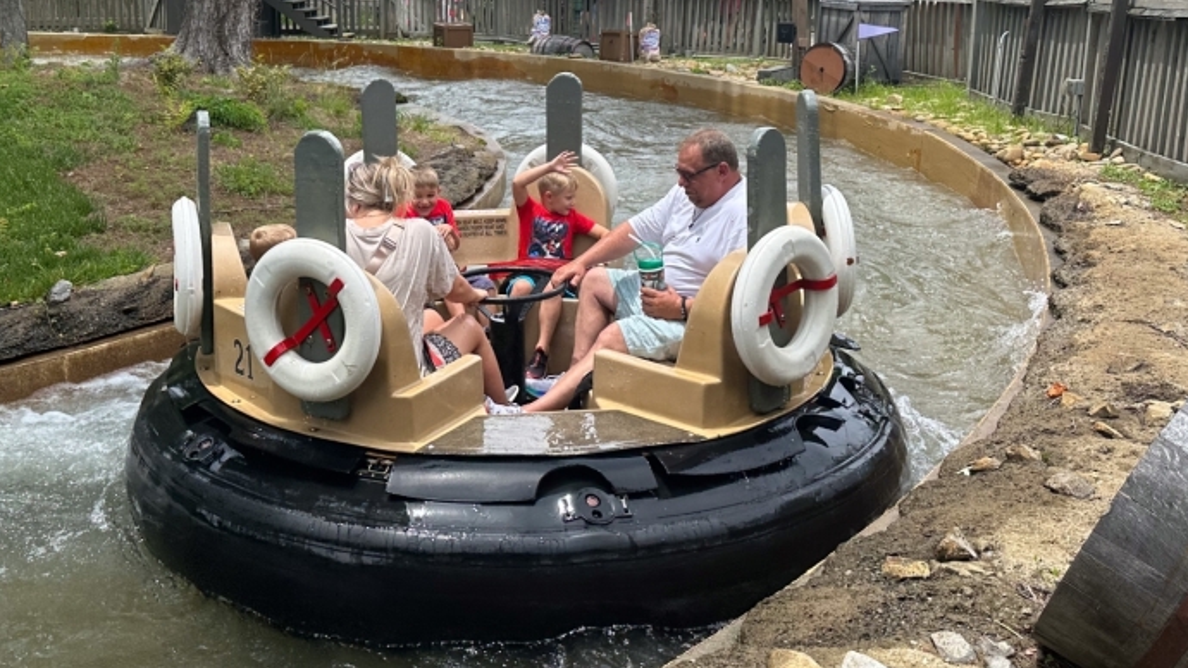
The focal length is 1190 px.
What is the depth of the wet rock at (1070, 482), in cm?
346.3
